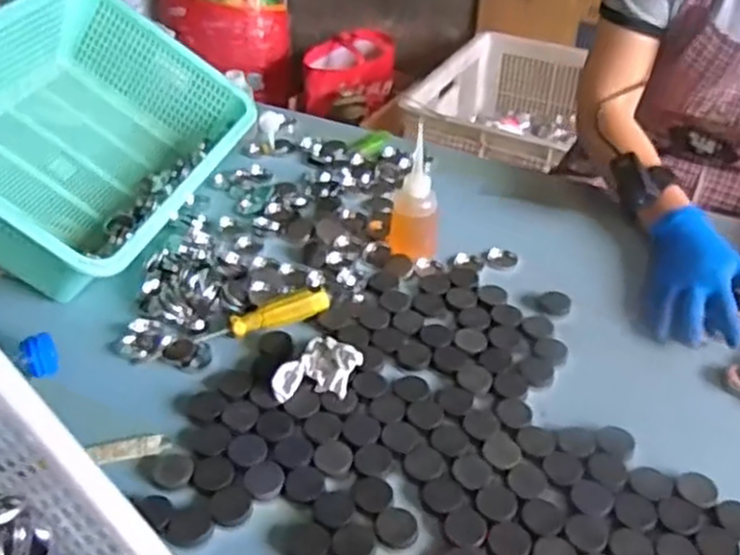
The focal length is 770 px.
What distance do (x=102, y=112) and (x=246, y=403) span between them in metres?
0.53

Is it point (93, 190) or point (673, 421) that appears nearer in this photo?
point (673, 421)

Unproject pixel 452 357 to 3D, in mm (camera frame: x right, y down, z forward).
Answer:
(81, 79, 759)

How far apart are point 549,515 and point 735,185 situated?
0.63 m

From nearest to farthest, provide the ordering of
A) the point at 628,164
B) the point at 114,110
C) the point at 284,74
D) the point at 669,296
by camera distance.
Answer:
the point at 669,296, the point at 628,164, the point at 114,110, the point at 284,74

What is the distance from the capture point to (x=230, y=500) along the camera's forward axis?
632 mm

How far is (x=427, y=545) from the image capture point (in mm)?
604

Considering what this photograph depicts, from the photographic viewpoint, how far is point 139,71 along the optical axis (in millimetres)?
1023

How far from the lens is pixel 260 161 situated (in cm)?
105.7

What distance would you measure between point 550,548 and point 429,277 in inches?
13.74

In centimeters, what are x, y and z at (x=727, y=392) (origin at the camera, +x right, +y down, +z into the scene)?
(34.1, 10.9, 73.2)

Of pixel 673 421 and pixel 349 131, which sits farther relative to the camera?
pixel 349 131

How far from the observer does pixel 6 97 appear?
92.5 cm

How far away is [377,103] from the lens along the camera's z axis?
89.94 inches

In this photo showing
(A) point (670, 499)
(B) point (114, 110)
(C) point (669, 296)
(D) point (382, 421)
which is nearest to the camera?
(A) point (670, 499)

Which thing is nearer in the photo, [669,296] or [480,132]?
[669,296]

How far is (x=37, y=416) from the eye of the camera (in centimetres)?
47.6

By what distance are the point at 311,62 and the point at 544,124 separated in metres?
0.68

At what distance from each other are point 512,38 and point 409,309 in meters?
1.54

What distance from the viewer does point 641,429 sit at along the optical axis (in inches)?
26.95

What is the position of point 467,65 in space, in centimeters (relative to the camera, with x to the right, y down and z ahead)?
(26.1, -56.6, 205.5)

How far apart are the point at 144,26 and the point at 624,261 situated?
26.63 inches

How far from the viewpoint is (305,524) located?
2.022 feet
